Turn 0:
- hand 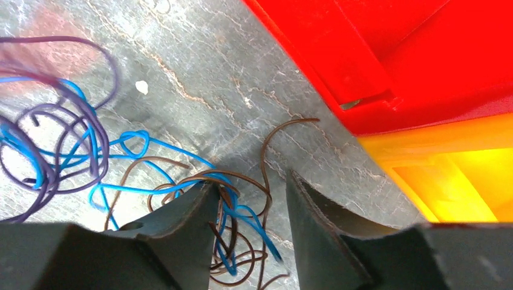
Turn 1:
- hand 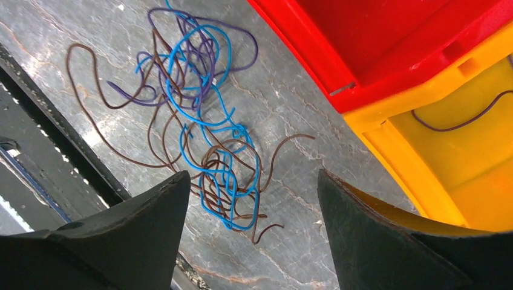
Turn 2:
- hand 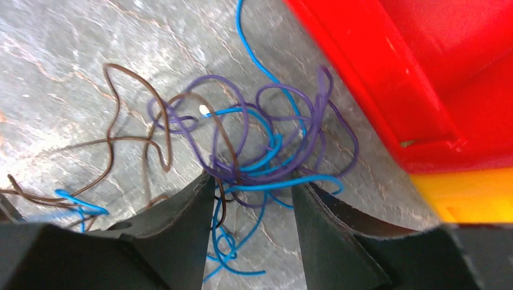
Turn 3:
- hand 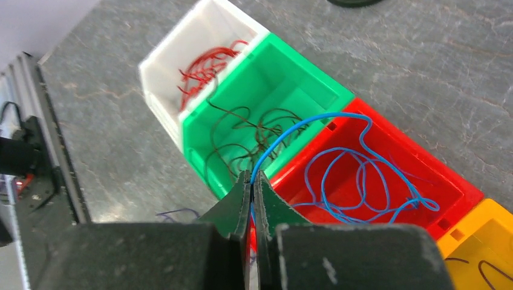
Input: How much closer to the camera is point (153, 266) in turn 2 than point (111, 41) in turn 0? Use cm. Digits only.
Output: 6.7
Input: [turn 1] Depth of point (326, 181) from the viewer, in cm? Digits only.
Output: 13.0
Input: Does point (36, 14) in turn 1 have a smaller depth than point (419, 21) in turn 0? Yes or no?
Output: no
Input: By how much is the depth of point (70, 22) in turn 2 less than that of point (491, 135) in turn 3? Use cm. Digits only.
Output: 11.5
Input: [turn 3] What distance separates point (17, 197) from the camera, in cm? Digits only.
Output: 48.1
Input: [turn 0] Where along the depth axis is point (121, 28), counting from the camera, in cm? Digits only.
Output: 12.5
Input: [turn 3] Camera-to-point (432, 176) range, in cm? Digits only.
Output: 20.7
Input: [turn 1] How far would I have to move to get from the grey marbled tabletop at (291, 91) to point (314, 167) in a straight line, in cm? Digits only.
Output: 6.9
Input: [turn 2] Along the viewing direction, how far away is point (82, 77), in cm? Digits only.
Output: 15.0
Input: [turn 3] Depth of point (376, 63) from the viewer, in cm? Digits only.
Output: 31.8
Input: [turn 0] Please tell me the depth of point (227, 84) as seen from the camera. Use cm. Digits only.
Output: 13.4
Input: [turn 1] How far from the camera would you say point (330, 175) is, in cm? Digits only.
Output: 13.3
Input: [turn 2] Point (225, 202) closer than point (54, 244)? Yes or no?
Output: no
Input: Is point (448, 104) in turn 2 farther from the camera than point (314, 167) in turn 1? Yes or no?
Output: no
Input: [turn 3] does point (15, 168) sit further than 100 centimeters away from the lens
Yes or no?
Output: no
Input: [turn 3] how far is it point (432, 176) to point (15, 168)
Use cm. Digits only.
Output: 60.9
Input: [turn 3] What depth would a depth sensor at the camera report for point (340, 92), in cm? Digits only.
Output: 24.1
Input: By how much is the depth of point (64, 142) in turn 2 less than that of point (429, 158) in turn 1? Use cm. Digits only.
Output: 4.1
